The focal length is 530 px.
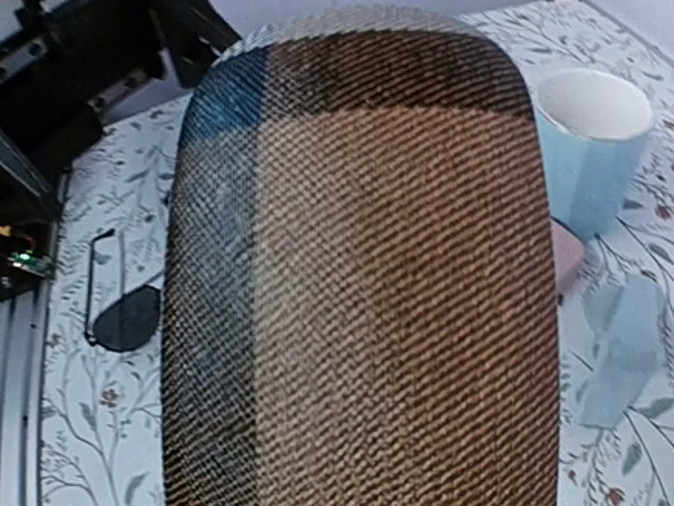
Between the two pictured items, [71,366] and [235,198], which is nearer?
[235,198]

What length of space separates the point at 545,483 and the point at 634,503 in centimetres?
26.0

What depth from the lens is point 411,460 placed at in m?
0.061

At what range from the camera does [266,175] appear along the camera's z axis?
0.073 m

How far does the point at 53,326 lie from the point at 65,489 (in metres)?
0.155

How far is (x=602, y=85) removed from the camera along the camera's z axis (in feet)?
1.072

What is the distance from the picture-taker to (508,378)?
0.064 m

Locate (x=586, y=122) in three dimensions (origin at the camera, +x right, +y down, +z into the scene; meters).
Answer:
(0.179, -0.095, 0.342)

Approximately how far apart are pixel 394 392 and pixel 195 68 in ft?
0.716

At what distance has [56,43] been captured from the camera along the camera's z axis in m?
0.202

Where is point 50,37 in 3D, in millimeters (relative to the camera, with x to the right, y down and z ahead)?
(-130, -98, 201)

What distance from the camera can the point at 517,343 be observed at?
65mm

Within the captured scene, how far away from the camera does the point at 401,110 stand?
7.1cm

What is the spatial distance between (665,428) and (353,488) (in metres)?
0.302

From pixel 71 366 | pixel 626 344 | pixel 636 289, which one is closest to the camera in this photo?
pixel 626 344

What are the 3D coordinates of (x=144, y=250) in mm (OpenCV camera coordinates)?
(-173, -3, 452)

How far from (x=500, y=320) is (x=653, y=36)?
0.673 meters

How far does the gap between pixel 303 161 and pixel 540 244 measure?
0.035m

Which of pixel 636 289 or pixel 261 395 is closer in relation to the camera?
pixel 261 395

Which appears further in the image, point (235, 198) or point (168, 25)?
point (168, 25)

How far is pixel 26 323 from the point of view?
425 millimetres

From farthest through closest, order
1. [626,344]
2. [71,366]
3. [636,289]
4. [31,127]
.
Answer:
[71,366] → [636,289] → [626,344] → [31,127]

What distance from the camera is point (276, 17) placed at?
0.653m
